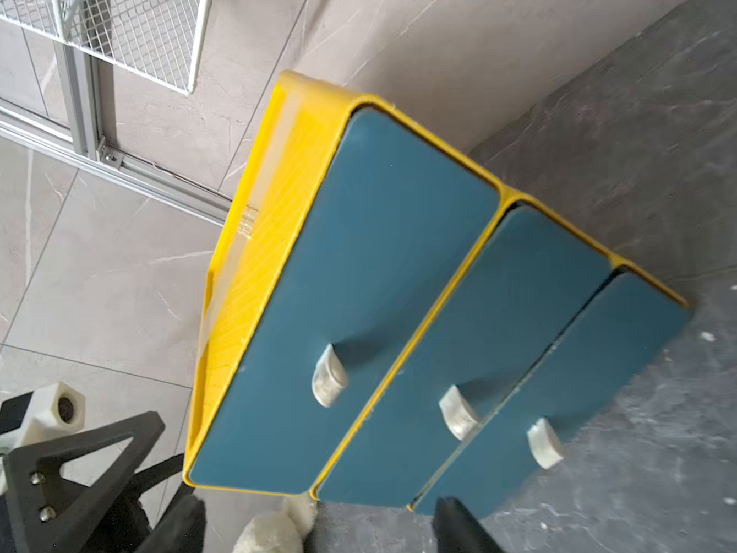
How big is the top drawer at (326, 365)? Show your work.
Real span ≈ 17.3 cm
Edge pixels: (267, 490), (432, 145)
Apparent span = sqrt((432 - 267)^2 + (490 - 145)^2) = 382 px
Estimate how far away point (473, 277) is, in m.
0.15
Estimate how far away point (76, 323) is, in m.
0.53
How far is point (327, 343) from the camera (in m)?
0.16
